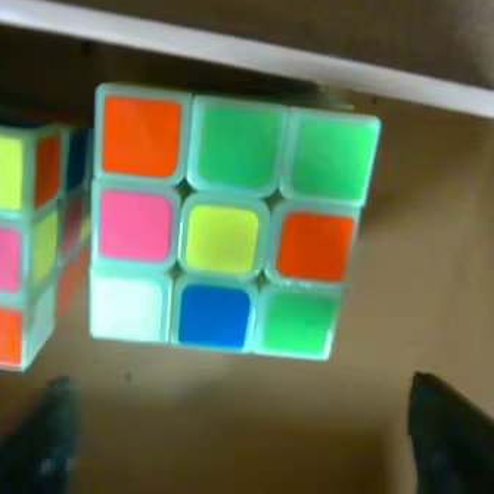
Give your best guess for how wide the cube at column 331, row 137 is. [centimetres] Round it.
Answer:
around 2 centimeters
